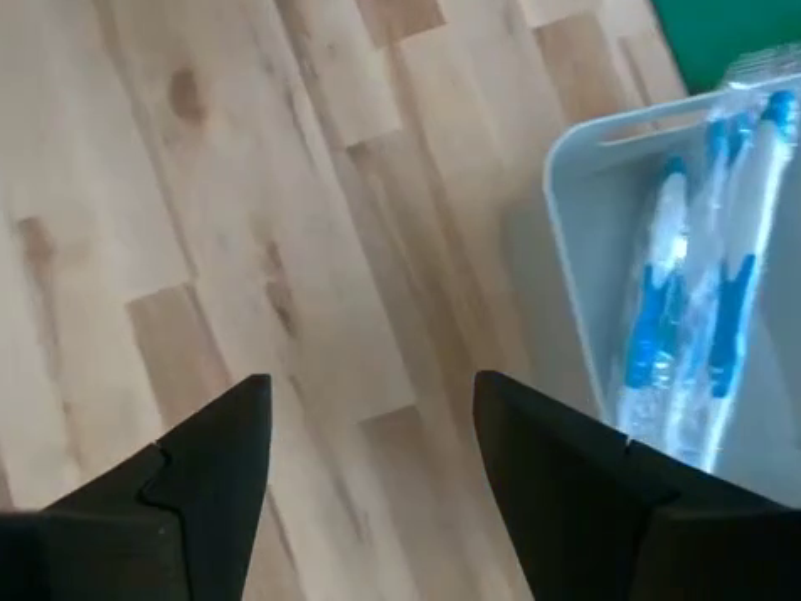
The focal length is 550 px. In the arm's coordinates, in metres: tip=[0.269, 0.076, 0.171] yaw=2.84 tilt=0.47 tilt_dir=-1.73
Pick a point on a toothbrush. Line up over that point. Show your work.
Toothbrush: pixel (759, 174)
Going straight down, the gripper lands at: (375, 368)
Gap right in the image ≈ 0.145 m
Gap up in the image ≈ 0.075 m
Image right, in the arm's axes = (cos(yaw), sin(yaw)) = (cos(2.84), sin(2.84)) = (-0.955, 0.297)
Image up, in the arm's axes = (-sin(yaw), cos(yaw)) = (-0.297, -0.955)
Move = gap right × image right + gap up × image up = 0.145 × (-0.955, 0.297) + 0.075 × (-0.297, -0.955) = (-0.161, -0.029) m
Target = tip + move = (0.269, 0.076) + (-0.161, -0.029) = (0.108, 0.047) m
Length of the move = √((-0.161)² + (-0.029)²) = 0.164 m
Lined up to begin with (within 0.02 m)? 0.164 ≥ 0.02, so no
